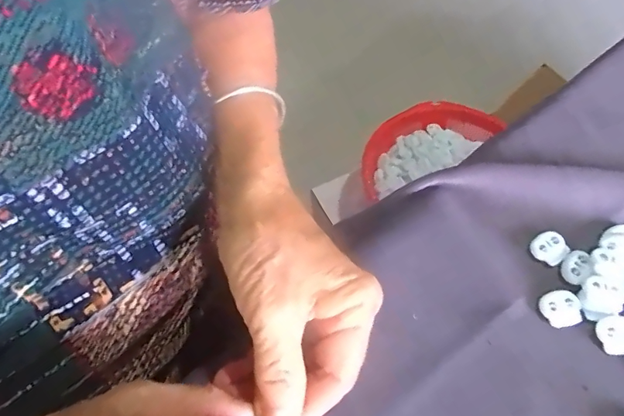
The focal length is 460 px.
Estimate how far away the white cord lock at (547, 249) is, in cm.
27.9
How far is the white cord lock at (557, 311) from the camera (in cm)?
25.6
